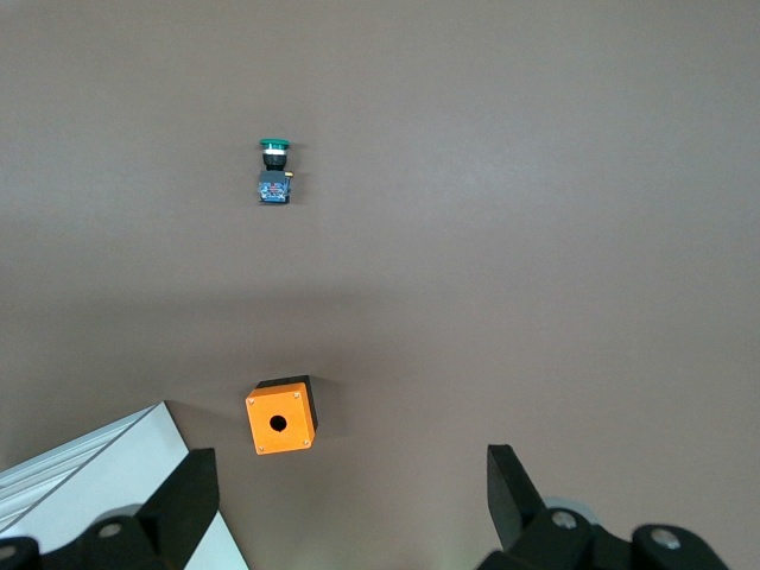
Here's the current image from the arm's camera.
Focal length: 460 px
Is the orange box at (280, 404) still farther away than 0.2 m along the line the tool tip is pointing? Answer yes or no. yes
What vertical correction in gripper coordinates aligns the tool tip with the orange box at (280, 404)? 0.136 m down
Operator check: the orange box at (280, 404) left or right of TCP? left
